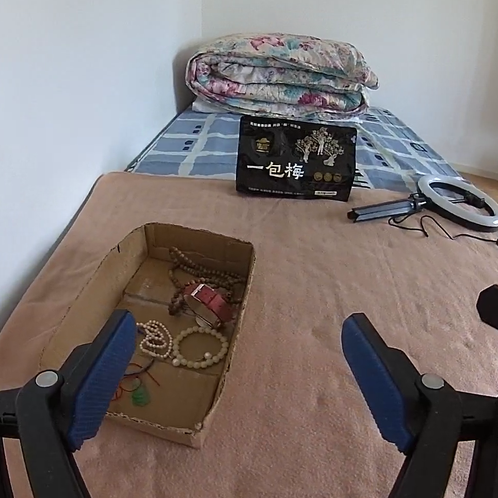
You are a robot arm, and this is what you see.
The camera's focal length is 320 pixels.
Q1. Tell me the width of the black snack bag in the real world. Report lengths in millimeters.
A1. It measures about 150mm.

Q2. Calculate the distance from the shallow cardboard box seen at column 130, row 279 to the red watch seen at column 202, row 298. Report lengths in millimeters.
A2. I get 137mm.

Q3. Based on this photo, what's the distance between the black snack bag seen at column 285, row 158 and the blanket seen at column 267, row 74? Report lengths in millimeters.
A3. Around 669mm, point to point.

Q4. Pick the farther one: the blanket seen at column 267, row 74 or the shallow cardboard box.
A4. The blanket, it's more distant.

